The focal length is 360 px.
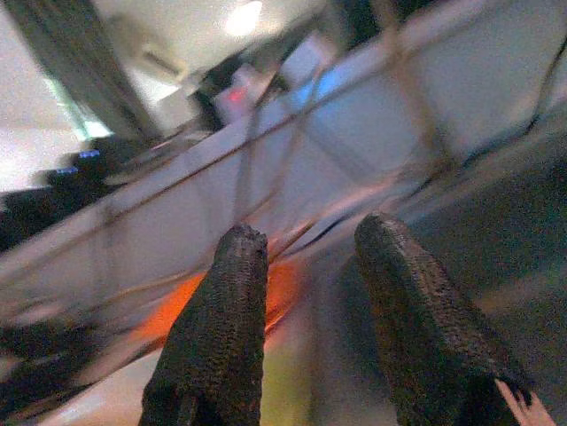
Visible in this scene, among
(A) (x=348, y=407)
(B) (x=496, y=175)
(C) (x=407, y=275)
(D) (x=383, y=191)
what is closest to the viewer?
(C) (x=407, y=275)

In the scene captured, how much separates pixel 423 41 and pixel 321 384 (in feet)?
1.590

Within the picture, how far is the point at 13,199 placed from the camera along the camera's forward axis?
652 millimetres

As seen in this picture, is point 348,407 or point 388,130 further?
point 388,130

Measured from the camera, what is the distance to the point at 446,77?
1.747ft

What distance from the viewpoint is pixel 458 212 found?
479 millimetres

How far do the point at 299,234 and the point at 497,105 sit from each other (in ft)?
1.194

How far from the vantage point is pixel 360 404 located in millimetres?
221

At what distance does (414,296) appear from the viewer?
0.067 metres

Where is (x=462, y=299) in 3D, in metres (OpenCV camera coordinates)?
(0.033, 0.016, 0.067)

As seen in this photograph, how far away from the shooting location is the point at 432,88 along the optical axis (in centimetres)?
53.7

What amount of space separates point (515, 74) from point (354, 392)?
1.742ft

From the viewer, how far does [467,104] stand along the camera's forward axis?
0.541 meters

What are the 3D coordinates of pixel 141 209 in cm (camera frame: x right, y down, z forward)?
(-23.9, -0.7, 58.6)

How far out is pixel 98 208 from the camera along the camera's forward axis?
0.579 m

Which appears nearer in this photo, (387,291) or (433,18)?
(387,291)

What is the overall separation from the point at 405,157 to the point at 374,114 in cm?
8.2

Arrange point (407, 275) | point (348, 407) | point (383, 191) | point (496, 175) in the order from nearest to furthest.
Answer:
point (407, 275)
point (348, 407)
point (496, 175)
point (383, 191)

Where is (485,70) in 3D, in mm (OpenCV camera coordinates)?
(299, -214, 529)

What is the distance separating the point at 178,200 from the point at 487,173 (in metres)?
0.461

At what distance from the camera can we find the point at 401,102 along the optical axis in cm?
53.1

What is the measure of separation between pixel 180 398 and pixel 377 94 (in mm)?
539

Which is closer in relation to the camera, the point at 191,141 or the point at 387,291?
the point at 387,291
